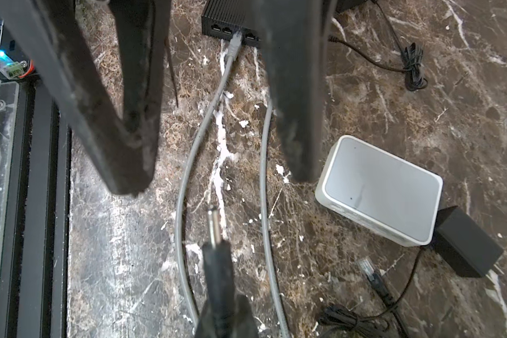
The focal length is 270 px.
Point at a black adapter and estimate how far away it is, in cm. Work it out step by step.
Pixel: (463, 244)
Opposite edges: (445, 260), (478, 226)
Apparent size = sqrt((478 - 445)**2 + (260 - 226)**2) = 47 px
Actual size ~ 4.1 cm
Distance = focal length * actual size / apparent size = 270 * 4.1 / 47 = 23.6 cm
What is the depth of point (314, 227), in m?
0.265
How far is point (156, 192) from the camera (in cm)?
27.4
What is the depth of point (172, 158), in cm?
28.7
